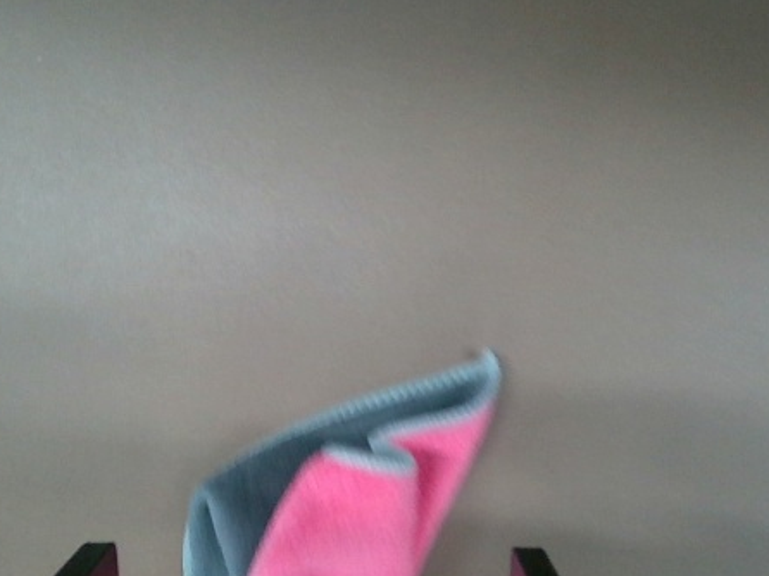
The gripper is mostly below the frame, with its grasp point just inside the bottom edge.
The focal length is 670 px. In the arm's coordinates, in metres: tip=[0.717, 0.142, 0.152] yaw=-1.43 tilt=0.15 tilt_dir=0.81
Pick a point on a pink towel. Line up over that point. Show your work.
Pink towel: pixel (350, 569)
Where the gripper would land: (358, 471)
Error right in the image ≈ -0.005 m
Error up in the image ≈ -0.043 m
Image right, in the arm's axes = (cos(yaw), sin(yaw)) = (cos(-1.43), sin(-1.43)) = (0.140, -0.990)
Image up, in the arm's axes = (-sin(yaw), cos(yaw)) = (0.990, 0.140)
Move = error right × image right + error up × image up = -0.005 × (0.140, -0.990) + (-0.043) × (0.990, 0.140) = (-0.043, -0.001) m
New position = tip + move = (0.717, 0.142) + (-0.043, -0.001) = (0.674, 0.141) m
Distance to move = √((-0.043)² + (-0.001)²) = 0.043 m
Already lined up (within 0.02 m)? 0.043 ≥ 0.02, so no
